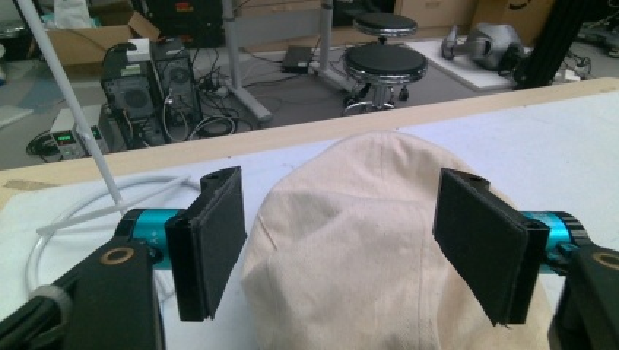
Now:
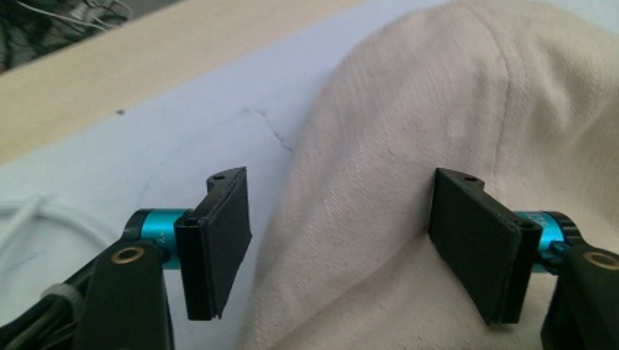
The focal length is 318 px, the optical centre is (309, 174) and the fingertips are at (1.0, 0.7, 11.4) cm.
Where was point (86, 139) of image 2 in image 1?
[213, 161]
